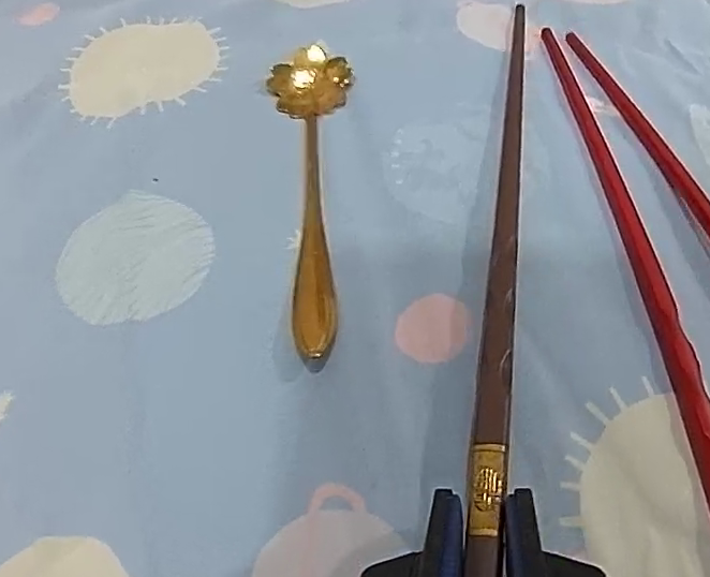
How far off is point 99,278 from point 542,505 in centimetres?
12.9

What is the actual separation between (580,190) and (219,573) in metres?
0.144

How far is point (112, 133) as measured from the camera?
212 millimetres

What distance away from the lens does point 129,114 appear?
0.715 ft

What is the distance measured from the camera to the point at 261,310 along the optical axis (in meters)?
0.166

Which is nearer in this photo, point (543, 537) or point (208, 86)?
point (543, 537)

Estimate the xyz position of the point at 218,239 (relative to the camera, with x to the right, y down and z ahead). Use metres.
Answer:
(-0.038, -0.014, 0.181)

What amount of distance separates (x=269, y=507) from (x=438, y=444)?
0.039 metres

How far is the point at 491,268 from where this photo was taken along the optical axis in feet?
0.557

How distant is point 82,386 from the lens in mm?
154

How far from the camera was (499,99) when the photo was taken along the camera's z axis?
21.5 centimetres

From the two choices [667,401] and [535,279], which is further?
[535,279]

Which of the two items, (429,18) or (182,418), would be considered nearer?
(182,418)

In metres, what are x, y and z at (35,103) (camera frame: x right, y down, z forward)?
(-0.125, -0.071, 0.226)

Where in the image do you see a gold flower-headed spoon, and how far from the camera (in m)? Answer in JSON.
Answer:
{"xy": [313, 198], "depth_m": 0.189}

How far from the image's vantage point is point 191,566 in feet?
0.412

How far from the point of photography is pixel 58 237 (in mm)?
184

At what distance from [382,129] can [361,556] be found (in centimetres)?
13.2

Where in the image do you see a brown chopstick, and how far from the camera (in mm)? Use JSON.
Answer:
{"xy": [501, 284], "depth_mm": 165}
